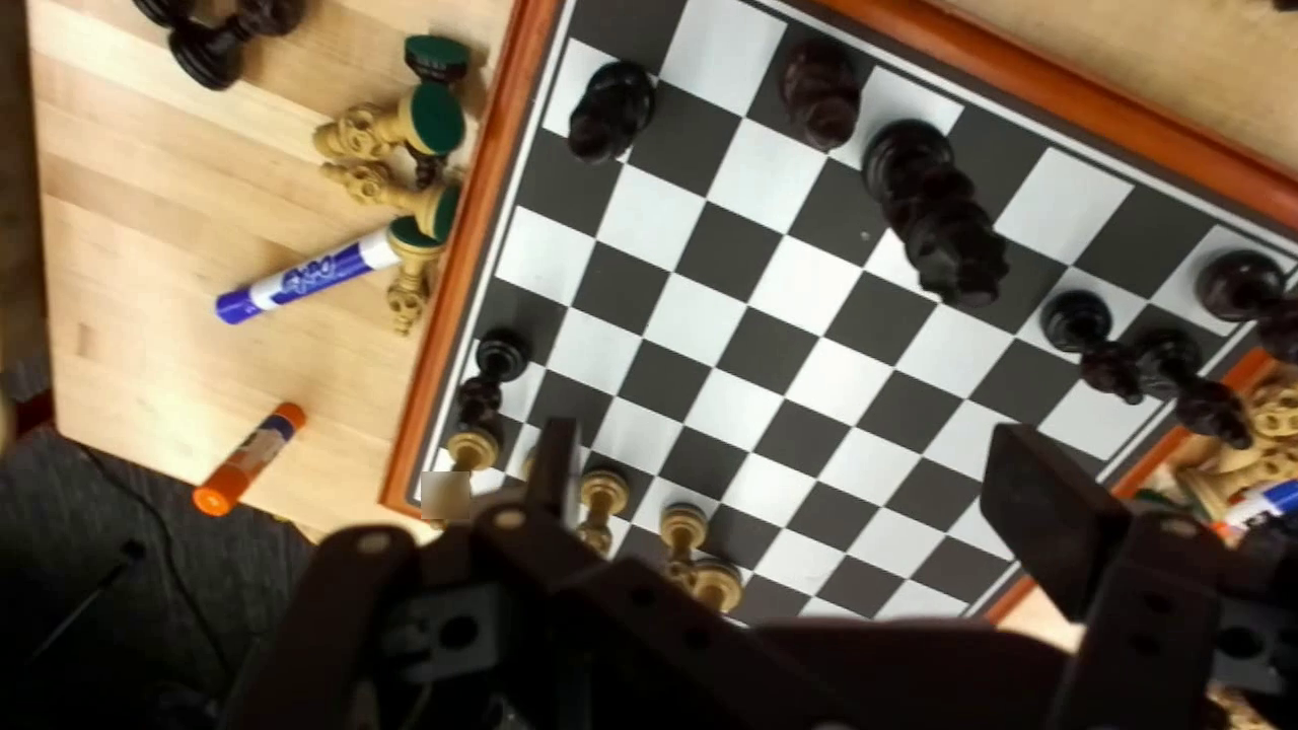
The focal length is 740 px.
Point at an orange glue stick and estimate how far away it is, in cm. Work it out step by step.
Position in the image: (248, 458)
Edge pixels: (201, 511), (302, 410)
Apparent size = sqrt((302 - 201)^2 + (511 - 410)^2) = 143 px
Real size: about 8.2 cm
Depth = focal length * real size / apparent size = 740 * 8.2 / 143 = 42.4 cm
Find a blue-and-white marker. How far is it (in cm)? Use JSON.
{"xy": [309, 279], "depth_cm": 38.6}
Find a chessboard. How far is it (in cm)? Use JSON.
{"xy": [801, 279], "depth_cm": 34.9}
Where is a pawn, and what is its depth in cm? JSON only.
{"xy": [682, 528], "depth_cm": 41.9}
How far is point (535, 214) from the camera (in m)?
0.350
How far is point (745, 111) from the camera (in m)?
0.314
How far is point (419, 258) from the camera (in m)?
0.363
